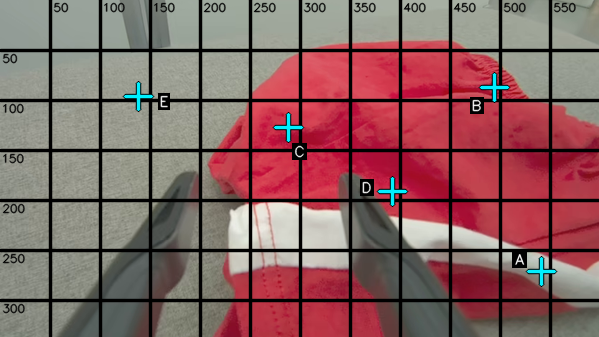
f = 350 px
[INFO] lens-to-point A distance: 15.6 cm
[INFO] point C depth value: 16.9 cm
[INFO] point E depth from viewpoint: 27.1 cm
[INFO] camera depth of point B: 26.4 cm
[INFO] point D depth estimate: 17.2 cm
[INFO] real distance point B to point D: 14.8 cm
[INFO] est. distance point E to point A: 27.7 cm
